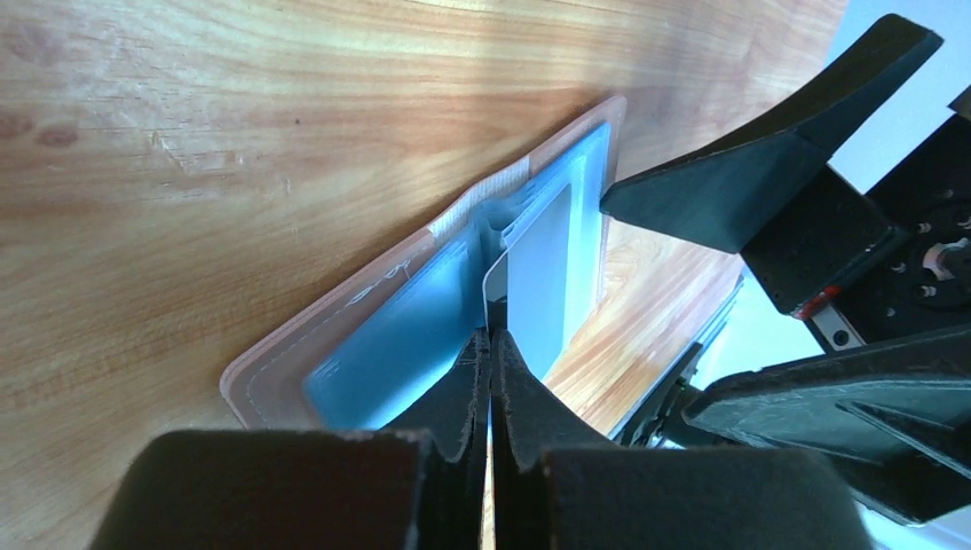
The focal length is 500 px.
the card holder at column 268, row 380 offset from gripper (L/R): left by 46 millimeters
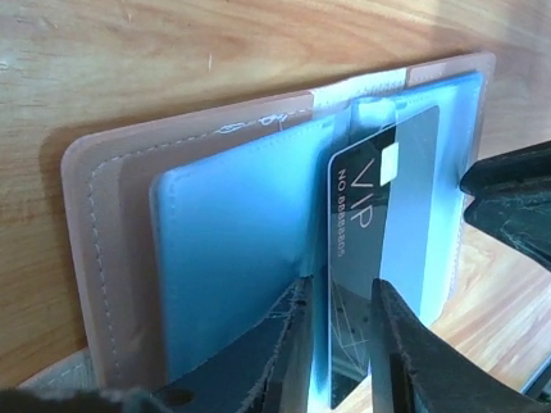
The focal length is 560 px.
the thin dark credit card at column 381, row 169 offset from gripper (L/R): right by 11 millimeters
